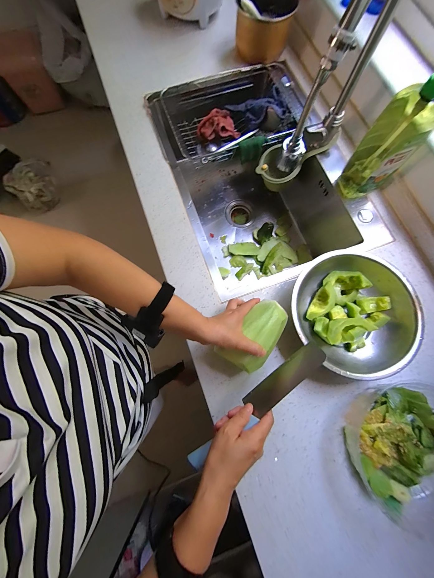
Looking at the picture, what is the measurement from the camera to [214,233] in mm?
774

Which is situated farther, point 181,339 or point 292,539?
point 181,339

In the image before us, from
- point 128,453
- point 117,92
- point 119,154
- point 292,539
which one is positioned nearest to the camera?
point 128,453

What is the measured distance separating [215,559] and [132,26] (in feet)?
5.311

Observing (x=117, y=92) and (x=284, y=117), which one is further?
(x=117, y=92)

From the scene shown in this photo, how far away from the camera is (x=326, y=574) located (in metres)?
0.403

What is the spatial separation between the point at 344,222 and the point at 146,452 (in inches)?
36.63

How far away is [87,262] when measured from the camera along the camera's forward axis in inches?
10.79

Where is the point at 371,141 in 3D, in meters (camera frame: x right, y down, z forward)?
(0.334, -0.319, 0.486)

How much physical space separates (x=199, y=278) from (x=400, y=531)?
597mm

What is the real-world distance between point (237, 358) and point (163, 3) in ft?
3.168

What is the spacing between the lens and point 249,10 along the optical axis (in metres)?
0.530

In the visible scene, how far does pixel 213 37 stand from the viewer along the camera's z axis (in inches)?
26.89

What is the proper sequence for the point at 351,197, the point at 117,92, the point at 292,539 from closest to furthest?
the point at 292,539
the point at 351,197
the point at 117,92

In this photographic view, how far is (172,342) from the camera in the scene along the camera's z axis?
1.277m

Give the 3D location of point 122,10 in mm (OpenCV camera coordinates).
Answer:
(-288, -854, 688)

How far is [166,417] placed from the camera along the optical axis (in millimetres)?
710

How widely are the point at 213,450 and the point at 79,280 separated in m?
0.284

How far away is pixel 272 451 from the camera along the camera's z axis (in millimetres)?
430

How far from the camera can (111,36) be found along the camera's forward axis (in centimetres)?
66.6

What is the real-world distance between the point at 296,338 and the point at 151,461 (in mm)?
541

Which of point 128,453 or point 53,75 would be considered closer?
point 128,453

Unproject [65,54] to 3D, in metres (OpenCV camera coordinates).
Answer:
(-0.804, -1.246, 1.191)
